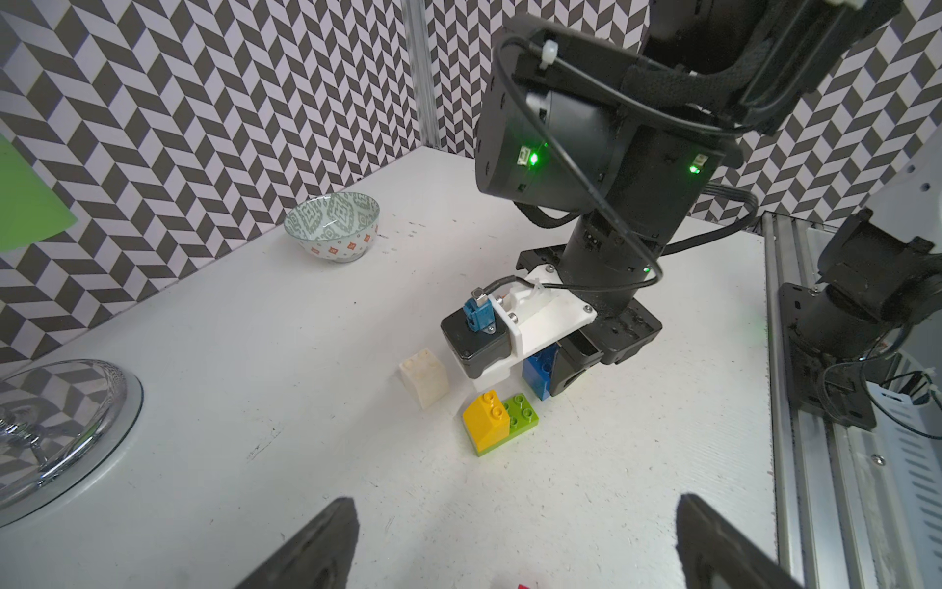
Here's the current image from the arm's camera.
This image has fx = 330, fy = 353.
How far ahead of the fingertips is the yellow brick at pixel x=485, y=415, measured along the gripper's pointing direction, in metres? about 0.145m
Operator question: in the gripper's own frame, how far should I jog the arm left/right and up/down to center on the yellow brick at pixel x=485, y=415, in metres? left 0.008m, down 0.106m
